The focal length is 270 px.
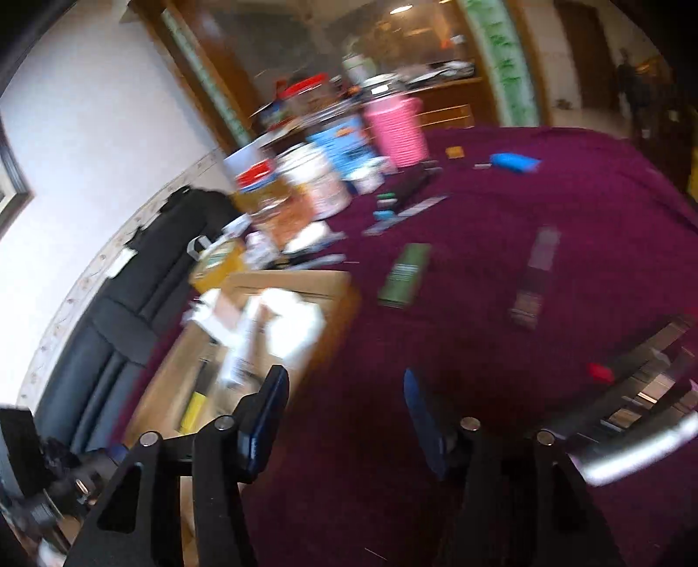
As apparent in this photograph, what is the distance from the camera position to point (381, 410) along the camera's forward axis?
0.605 ft

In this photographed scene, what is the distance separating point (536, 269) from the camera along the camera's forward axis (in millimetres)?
202

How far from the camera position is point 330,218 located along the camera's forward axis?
0.420 metres

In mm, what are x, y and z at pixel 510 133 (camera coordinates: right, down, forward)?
(354, -357, 409)

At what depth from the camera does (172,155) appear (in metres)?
1.256

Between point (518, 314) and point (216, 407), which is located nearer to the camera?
point (518, 314)

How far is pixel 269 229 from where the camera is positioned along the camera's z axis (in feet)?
1.214

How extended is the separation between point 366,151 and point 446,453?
1.610 feet

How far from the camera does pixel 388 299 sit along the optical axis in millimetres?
244

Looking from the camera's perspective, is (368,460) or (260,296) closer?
(368,460)

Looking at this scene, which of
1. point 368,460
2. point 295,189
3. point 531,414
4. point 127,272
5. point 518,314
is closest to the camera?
point 531,414

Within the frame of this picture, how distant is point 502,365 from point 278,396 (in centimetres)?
15.5

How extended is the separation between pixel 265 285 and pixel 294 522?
0.263 metres

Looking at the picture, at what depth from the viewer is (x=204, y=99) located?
113.4cm

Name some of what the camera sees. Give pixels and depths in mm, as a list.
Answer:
- green stick [406,275]: 251 mm
- tray [340,297]: 230 mm
- dark pen [535,279]: 196 mm

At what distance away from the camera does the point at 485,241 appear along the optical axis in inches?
9.91

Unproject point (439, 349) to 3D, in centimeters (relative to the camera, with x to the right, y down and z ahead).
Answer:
(7.4, 3.8, 19.8)

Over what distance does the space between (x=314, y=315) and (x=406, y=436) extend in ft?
0.424
